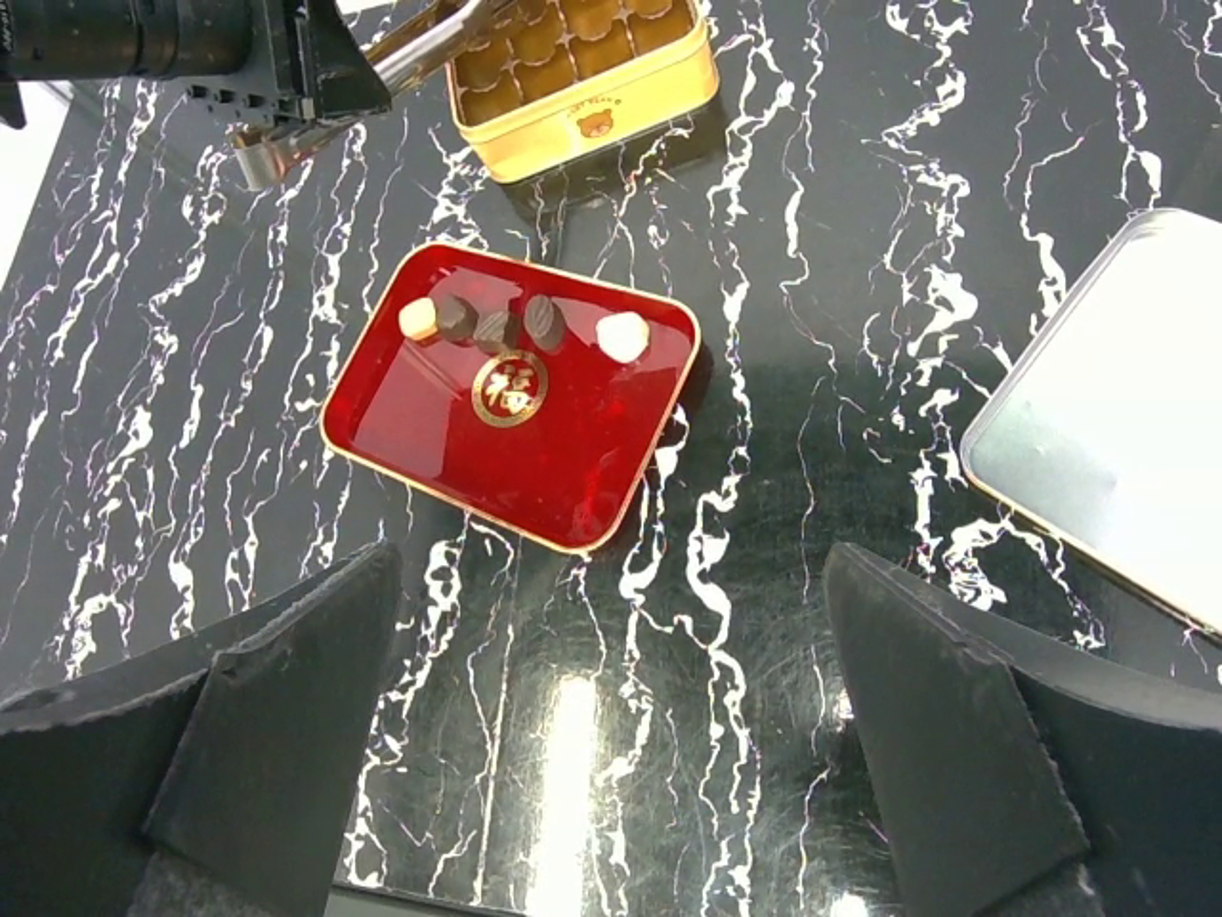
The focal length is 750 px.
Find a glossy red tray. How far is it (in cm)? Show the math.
Position in the image: (554, 472)
Edges: (456, 503), (558, 272)
Span in the image = sqrt((558 - 456)^2 + (503 - 272)^2) = 253 px
Actual span ≈ 16.6 cm
Depth = focal length * actual span / span in the image = 750 * 16.6 / 253 = 49.2 cm
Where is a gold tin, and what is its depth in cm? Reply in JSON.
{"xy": [631, 67], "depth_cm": 48.6}
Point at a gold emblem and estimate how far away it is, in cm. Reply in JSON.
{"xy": [510, 383], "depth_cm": 49.9}
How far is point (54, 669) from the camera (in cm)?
54.9
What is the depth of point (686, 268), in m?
0.49
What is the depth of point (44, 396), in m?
0.65
